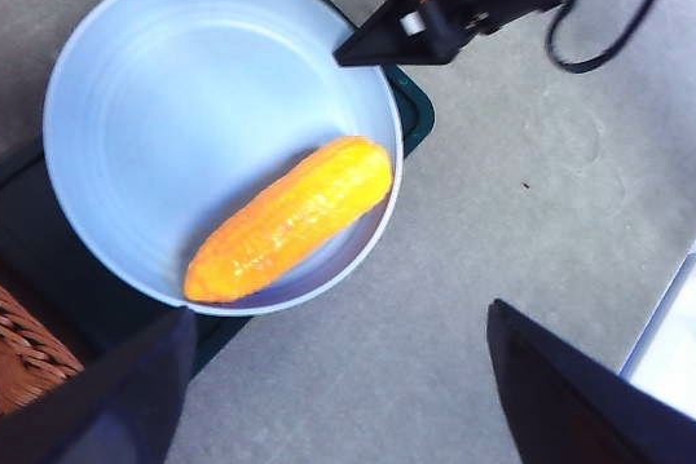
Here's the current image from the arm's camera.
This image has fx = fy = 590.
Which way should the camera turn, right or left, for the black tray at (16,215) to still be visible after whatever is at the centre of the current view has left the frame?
left

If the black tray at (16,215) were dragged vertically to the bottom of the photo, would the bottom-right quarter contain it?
no

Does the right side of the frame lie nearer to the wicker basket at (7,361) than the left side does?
no

